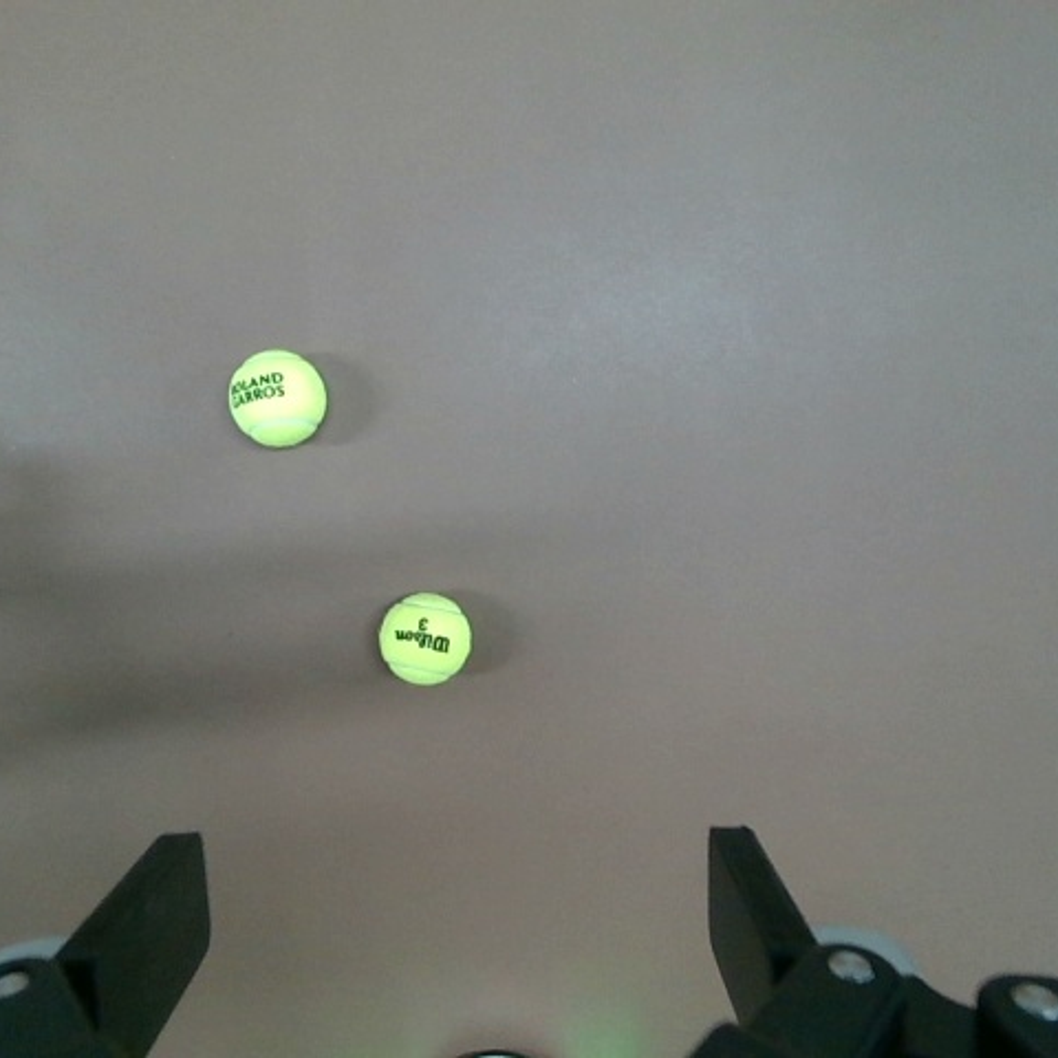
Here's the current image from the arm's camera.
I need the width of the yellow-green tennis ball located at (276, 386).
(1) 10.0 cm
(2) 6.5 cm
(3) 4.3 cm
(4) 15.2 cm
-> (2) 6.5 cm
